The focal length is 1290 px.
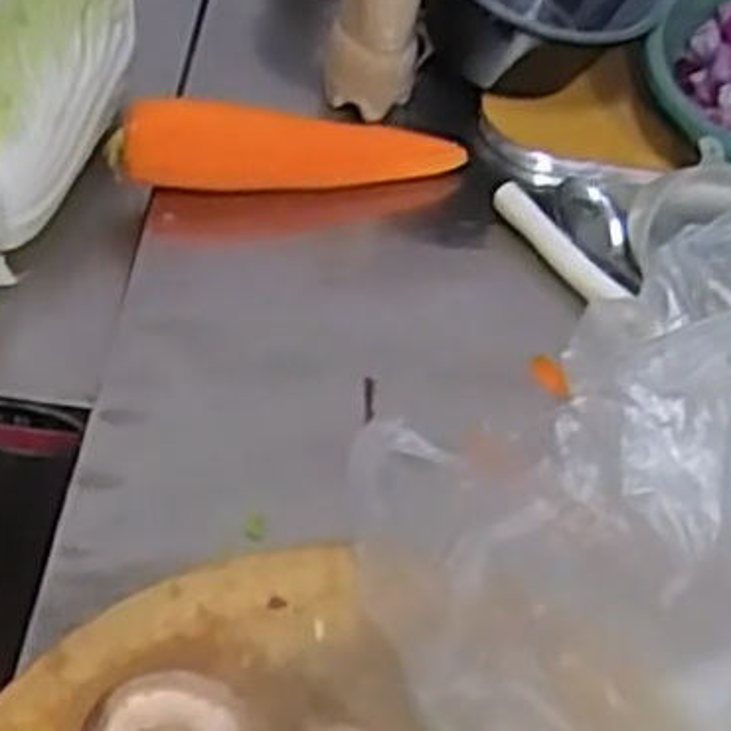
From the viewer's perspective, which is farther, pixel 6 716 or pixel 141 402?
pixel 141 402

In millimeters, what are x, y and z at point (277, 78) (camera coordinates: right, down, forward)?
(-66, -215, 954)

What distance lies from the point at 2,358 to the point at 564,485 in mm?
360

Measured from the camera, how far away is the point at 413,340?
2.460 ft

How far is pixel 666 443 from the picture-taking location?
1.667 feet

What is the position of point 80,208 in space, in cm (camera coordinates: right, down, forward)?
(-18.1, -9.9, 80.7)

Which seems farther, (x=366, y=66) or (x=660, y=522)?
(x=366, y=66)

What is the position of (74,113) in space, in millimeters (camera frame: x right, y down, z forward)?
(-169, -146, 738)

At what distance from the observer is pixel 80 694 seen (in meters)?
0.516

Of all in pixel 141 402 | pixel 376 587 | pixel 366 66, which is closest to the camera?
pixel 376 587

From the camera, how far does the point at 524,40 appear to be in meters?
0.839

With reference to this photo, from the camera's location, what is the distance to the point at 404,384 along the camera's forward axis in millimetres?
732

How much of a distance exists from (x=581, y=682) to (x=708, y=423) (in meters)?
0.112

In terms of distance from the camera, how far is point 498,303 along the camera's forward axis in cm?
77.1

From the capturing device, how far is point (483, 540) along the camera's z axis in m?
0.519

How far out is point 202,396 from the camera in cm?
69.5

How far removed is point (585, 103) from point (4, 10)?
38.5 cm

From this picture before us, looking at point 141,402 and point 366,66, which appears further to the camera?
point 366,66

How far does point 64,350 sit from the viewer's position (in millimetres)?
725

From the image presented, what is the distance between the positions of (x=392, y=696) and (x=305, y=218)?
1.199ft

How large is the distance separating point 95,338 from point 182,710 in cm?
29.4

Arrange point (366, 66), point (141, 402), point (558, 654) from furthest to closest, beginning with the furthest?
point (366, 66), point (141, 402), point (558, 654)

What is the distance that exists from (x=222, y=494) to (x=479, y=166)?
0.307 meters
